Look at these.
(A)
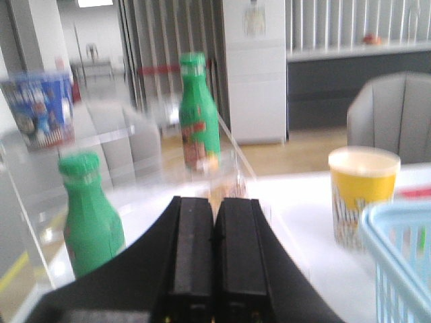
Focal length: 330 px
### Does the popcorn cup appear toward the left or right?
right

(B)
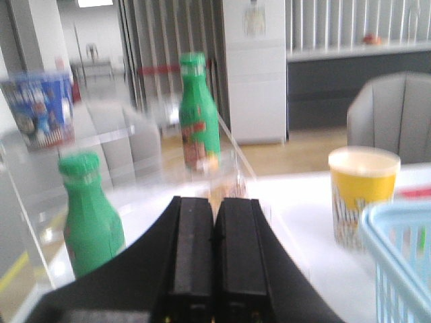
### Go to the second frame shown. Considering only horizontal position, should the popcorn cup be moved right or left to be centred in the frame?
left

